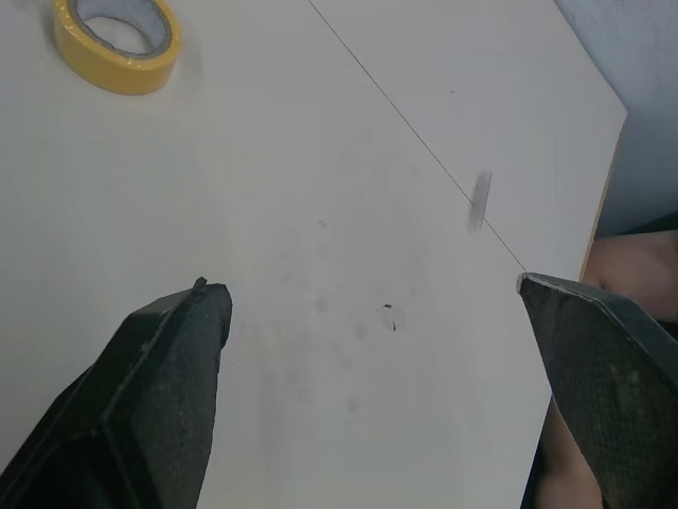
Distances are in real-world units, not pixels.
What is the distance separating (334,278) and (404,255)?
6.3 centimetres

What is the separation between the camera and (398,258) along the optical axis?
0.28 metres

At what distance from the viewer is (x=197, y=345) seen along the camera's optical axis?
0.08 m

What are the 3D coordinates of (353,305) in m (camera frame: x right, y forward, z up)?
(0.008, 0.242, -0.031)

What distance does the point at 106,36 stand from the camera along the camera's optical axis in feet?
0.66

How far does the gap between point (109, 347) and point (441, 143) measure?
1.068 ft

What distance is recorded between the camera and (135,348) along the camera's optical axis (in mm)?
64

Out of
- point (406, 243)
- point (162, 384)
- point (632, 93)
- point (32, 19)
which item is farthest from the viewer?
point (632, 93)

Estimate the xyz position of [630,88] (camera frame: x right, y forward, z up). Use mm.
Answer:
(441, 635, 244)

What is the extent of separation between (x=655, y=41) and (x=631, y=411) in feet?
2.38

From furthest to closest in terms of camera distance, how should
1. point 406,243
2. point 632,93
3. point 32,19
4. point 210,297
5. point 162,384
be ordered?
point 632,93 > point 406,243 > point 32,19 > point 210,297 > point 162,384

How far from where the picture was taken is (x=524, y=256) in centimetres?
37.5

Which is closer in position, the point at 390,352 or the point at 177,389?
the point at 177,389

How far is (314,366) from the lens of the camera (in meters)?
0.22

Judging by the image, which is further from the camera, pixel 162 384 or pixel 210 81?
pixel 210 81

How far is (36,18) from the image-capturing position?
0.19 meters

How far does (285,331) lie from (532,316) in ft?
0.45

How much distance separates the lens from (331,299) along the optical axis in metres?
0.23

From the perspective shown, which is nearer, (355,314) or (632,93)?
(355,314)

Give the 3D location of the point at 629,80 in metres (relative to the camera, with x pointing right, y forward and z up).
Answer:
(0.435, 0.630, 0.254)

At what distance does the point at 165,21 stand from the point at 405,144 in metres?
0.18

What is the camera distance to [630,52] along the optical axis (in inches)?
23.88
